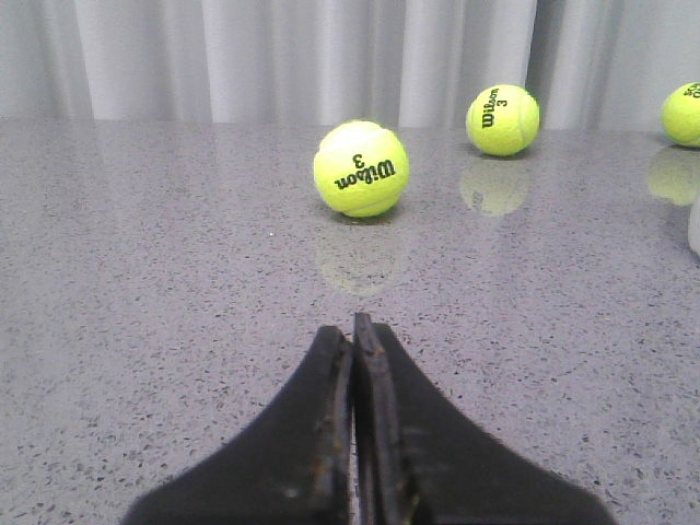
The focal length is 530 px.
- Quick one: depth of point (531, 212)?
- approx. 15.9 in
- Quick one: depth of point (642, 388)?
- approx. 8.9 in
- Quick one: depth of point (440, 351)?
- approx. 9.8 in
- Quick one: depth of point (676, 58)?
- approx. 24.4 in
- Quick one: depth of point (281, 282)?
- approx. 12.1 in
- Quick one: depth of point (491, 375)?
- approx. 9.2 in
